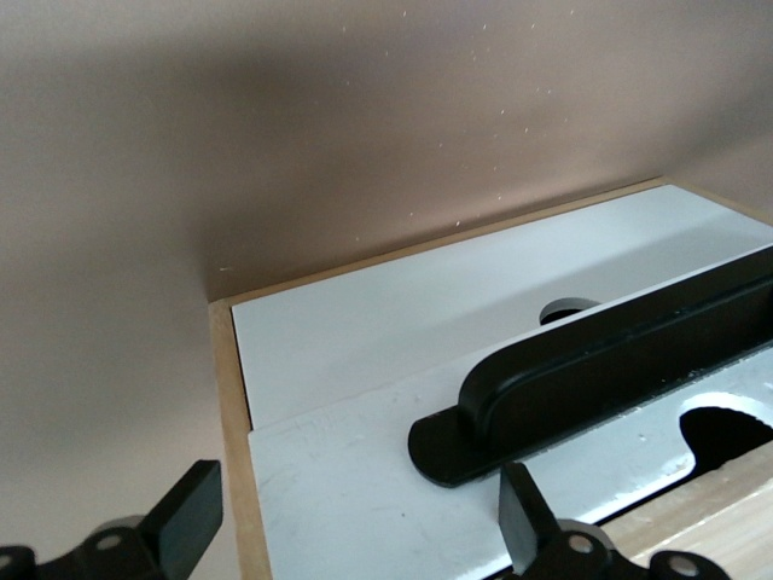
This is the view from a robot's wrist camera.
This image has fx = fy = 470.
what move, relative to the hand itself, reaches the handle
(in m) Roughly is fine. 0.08 right, 0.02 up, 0.02 forward
